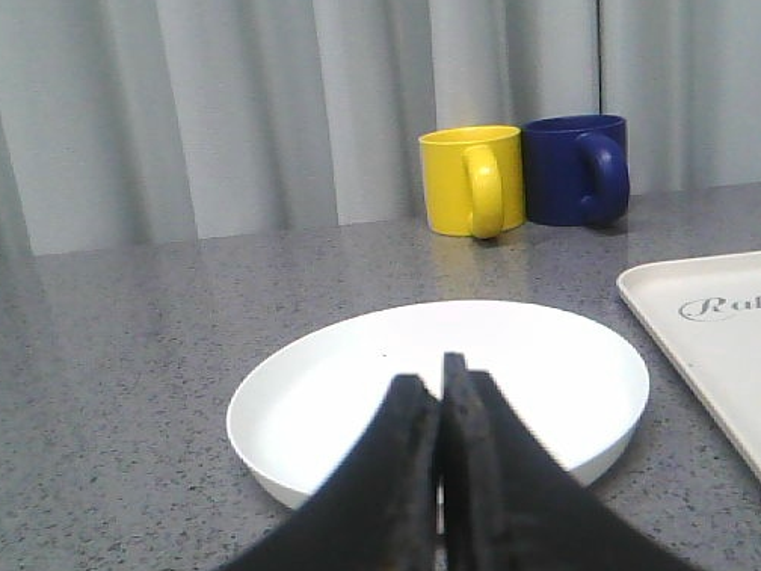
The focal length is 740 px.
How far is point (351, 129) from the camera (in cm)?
69.1
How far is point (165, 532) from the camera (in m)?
0.281
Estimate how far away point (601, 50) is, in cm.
67.5
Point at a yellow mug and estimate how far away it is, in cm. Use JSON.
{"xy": [471, 163], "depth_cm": 59.2}
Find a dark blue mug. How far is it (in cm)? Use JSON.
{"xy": [576, 156], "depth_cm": 60.4}
